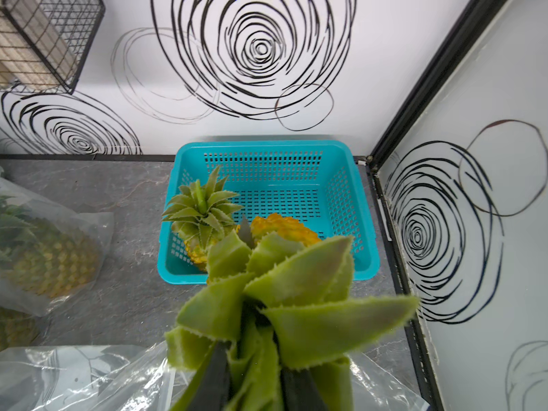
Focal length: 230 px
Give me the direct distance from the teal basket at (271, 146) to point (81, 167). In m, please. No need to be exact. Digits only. 0.48
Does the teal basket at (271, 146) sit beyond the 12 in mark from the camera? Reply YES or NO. YES
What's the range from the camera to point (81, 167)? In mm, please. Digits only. 536
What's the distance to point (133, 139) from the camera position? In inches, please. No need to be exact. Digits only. 22
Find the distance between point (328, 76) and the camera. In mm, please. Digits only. 444
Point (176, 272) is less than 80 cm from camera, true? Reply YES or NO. YES
